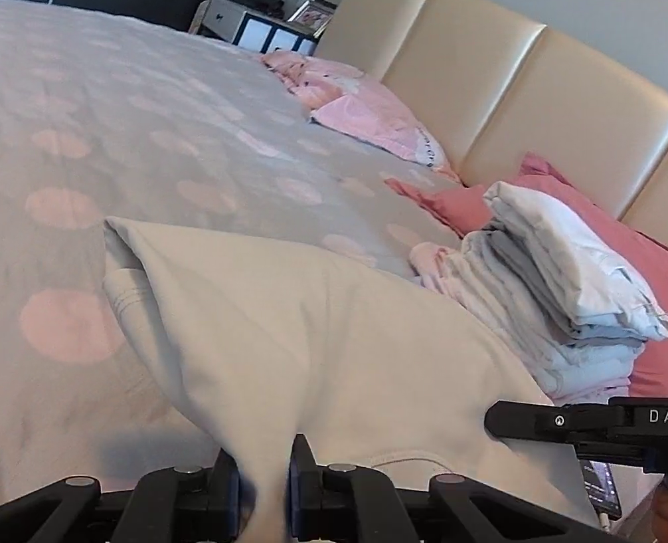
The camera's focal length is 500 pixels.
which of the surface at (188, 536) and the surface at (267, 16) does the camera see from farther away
surface at (267, 16)
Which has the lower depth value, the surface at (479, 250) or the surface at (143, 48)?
surface at (479, 250)
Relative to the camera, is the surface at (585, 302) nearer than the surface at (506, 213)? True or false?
true
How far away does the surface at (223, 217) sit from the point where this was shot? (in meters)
0.520
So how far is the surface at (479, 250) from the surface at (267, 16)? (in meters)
1.714
